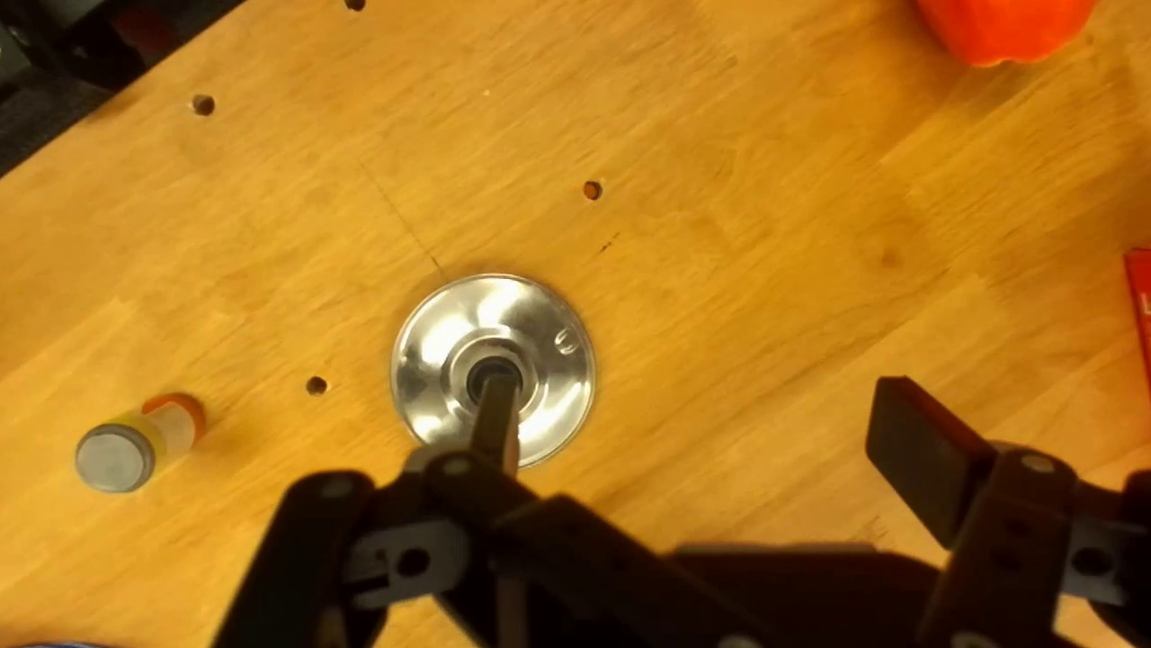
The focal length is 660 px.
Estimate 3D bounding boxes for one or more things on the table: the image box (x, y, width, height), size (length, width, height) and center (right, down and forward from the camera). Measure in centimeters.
small bottle: [76, 393, 130, 99]; [2.8, 2.7, 5.6]; [-17.8, 4.8, 28.1] cm

